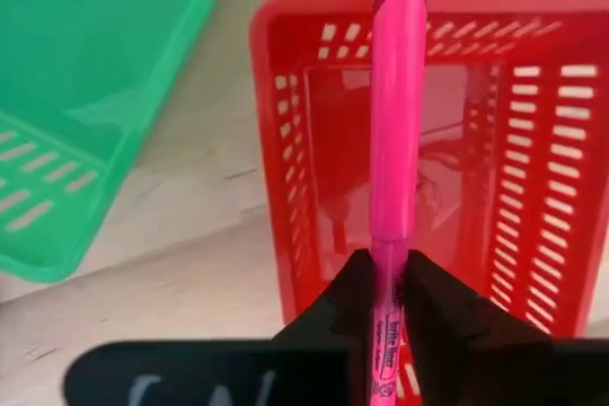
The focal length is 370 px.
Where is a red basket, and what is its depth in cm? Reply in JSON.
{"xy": [536, 61], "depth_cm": 13.9}
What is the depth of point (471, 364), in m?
0.057
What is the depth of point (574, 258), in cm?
13.7
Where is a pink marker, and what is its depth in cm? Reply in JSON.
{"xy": [388, 179], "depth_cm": 8.6}
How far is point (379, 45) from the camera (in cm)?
7.7
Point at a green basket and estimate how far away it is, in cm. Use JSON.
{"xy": [89, 58], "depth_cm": 13.2}
